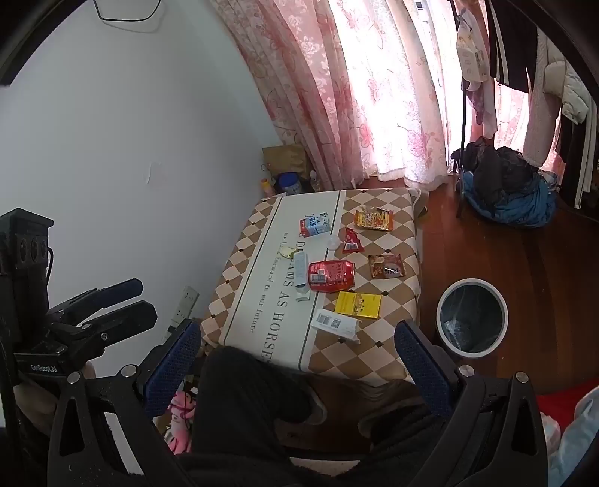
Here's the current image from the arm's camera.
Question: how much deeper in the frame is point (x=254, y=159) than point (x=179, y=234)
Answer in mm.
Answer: 411 mm

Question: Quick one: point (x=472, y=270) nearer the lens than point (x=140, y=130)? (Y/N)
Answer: N

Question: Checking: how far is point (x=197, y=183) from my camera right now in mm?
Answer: 1006 mm

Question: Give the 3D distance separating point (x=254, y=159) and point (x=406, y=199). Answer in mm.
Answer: 1039 mm

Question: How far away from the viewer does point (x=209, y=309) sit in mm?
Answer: 658 mm

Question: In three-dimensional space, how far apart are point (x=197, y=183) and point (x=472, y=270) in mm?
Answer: 1345 mm

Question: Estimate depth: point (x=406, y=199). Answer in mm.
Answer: 632 mm

